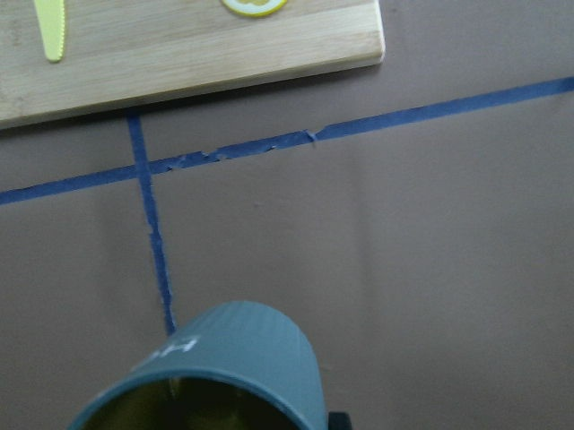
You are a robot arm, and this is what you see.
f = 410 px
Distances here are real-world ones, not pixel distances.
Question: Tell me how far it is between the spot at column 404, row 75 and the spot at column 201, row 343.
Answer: 236 mm.

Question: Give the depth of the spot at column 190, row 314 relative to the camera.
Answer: 306 mm.

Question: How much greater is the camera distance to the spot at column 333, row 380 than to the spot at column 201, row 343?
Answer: 166 mm.

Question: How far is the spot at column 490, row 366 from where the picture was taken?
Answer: 284 mm.

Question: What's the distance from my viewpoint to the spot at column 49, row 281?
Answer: 317 mm.

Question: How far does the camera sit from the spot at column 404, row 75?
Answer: 289 mm.

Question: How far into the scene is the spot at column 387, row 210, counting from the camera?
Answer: 291 mm.

